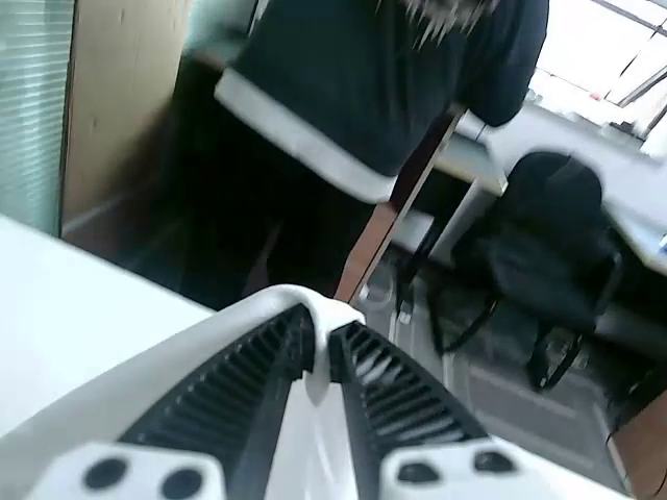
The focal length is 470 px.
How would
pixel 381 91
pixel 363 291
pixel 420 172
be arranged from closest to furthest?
pixel 381 91 → pixel 420 172 → pixel 363 291

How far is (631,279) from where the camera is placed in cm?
196.5

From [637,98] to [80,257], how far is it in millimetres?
2056

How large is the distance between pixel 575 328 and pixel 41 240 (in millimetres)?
1677

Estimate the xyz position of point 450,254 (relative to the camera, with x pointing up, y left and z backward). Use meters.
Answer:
(-0.020, -0.489, -2.170)

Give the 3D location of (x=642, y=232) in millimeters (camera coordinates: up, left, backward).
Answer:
(68, -1144, -1814)

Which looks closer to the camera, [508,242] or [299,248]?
[299,248]

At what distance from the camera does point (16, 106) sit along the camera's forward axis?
1.046 metres

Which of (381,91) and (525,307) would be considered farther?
(525,307)

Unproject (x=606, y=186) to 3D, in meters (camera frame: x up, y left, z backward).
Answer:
(0.271, -1.113, -2.013)

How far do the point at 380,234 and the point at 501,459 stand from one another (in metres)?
1.270

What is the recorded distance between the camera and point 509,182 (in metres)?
1.940

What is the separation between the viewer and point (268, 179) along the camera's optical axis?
948mm

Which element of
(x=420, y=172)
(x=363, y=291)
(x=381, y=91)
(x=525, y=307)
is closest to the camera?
(x=381, y=91)

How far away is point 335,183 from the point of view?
896 mm

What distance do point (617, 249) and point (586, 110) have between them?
58.1 cm

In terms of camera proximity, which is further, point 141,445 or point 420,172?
point 420,172

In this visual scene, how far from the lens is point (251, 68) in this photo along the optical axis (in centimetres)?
86.0

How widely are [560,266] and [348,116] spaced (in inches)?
55.12

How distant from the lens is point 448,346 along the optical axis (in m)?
1.859

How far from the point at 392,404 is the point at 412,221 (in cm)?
211.0

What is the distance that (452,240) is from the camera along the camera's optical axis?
2.156 meters

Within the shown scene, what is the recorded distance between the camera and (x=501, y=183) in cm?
167.5
